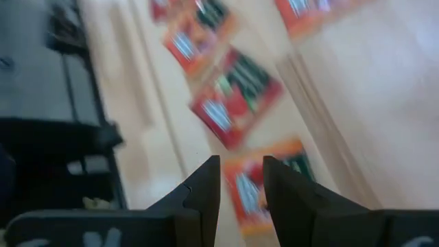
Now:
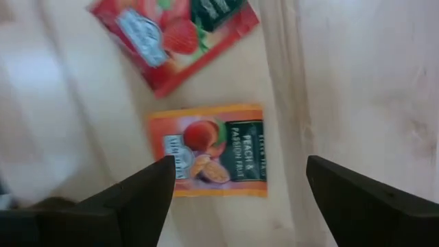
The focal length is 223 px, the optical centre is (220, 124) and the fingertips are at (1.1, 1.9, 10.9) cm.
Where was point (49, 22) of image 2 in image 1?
[168, 119]
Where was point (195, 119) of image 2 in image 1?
[254, 159]
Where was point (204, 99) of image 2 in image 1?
[259, 144]
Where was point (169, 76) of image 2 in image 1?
[235, 134]
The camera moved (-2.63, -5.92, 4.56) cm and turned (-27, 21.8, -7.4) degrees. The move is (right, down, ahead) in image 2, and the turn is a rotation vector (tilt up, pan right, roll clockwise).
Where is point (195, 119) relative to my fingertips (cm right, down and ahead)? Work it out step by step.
In image 1: (254, 159)
Lens distortion: small
With the camera's turn undone = (254, 159) rotated by (27, -21.8, 7.4) degrees = (168, 48)
Disparity in y = 48 - 119 = -71 px
Pixels from centre = 48 - 124 = -76 px
Depth = (focal length · move down - pixels from centre · move ahead) / disparity = (223 · (-5.92) - (-76) · 4.56) / (-71) = (-1320.16 - (-346.56)) / (-71) = -973.6 / (-71) = 13.7 cm
Right of the camera = (x - centre x) · depth / focal length = (195 - 220) · 13.7 / 223 = -1.5 cm
Down from the camera = (y - centre y) · depth / focal length = (119 - 124) · 13.7 / 223 = -0.3 cm
From the fingertips = (right, down, depth) - fingertips = (-1.5, -0.3, 13.7) - (1.1, 1.9, 10.9) = (-2.6, -2.2, 2.8) cm
Between the fingers? no
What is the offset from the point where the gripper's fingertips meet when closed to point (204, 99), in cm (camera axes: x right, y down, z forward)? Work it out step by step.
In image 1: (259, 144)
Lens distortion: small
With the camera's turn undone = (259, 144) rotated by (27, -21.8, 7.4) degrees = (176, 33)
Disparity in y = 33 - 99 = -66 px
Pixels from centre = 33 - 124 = -91 px
Depth = (focal length · move down - pixels from centre · move ahead) / disparity = (223 · (-5.92) - (-91) · 4.56) / (-66) = (-1320.16 - (-414.96)) / (-66) = -905.2 / (-66) = 13.7 cm
Right of the camera = (x - centre x) · depth / focal length = (204 - 220) · 13.7 / 223 = -1.0 cm
Down from the camera = (y - centre y) · depth / focal length = (99 - 124) · 13.7 / 223 = -1.5 cm
From the fingertips = (right, down, depth) - fingertips = (-1.0, -1.5, 13.7) - (1.1, 1.9, 10.9) = (-2.1, -3.4, 2.8) cm
Between the fingers? no
